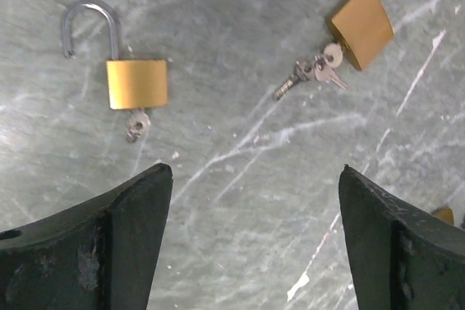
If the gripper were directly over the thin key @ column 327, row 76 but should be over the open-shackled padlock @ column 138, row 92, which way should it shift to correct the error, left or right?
left
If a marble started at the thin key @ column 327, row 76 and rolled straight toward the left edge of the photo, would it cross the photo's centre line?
yes
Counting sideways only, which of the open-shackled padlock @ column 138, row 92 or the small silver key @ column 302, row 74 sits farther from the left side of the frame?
the small silver key
